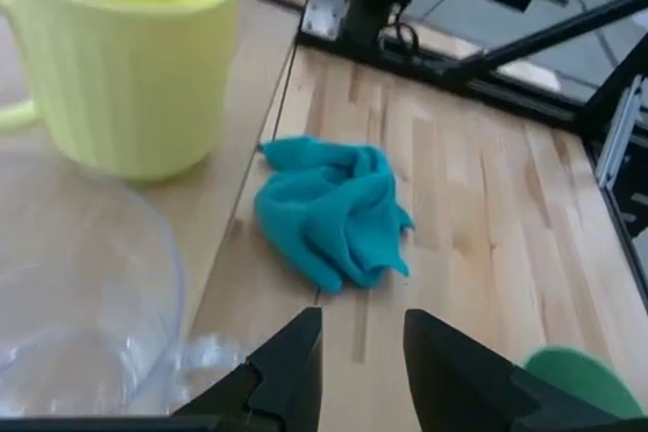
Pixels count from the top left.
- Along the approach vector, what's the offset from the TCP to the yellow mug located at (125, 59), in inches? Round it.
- Around 3 inches
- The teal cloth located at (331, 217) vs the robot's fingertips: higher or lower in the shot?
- Higher
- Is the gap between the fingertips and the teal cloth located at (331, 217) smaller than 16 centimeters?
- No
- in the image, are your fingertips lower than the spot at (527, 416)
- No
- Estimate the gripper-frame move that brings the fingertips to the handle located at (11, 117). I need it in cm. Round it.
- 14 centimeters to the left / 4 centimeters up / 9 centimeters forward
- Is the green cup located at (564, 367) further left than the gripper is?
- No
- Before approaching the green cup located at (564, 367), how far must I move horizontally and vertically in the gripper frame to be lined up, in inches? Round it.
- 5 inches to the right / 4 inches down
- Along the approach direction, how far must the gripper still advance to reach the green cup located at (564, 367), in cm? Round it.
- Around 13 centimeters
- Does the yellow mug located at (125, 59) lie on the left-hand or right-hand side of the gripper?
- Left
